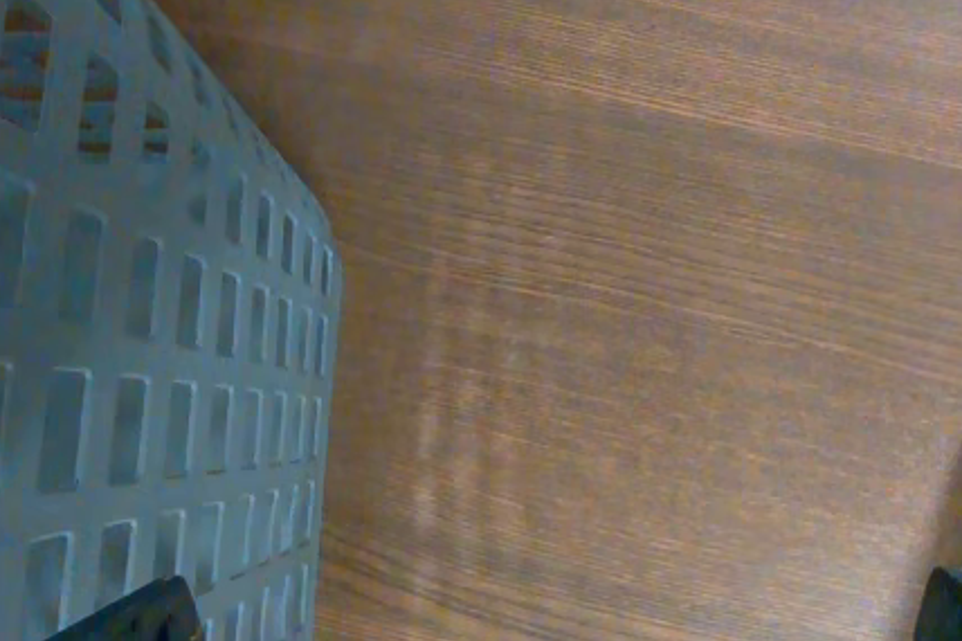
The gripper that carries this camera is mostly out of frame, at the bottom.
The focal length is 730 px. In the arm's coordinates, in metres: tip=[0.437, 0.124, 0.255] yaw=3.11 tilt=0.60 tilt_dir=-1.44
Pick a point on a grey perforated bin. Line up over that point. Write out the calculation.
Grey perforated bin: pixel (95, 432)
Where the gripper would land: (621, 498)
Error right in the picture: about -0.115 m
Error up in the picture: about 0.024 m
Picture right, in the arm's axes = (cos(yaw), sin(yaw)) = (cos(3.11), sin(3.11)) = (-1.000, 0.032)
Picture up, in the arm's axes = (-sin(yaw), cos(yaw)) = (-0.032, -1.000)
Move = error right * picture right + error up * picture up = -0.115 * (-1.000, 0.032) + 0.024 * (-0.032, -1.000) = (0.114, -0.028) m
New position = tip + move = (0.437, 0.124) + (0.114, -0.028) = (0.551, 0.096) m
Length of the move = sqrt(0.114^2 + (-0.028)^2) = 0.117 m
Lined up before moving (within 0.02 m)? 0.117 >= 0.02, so no
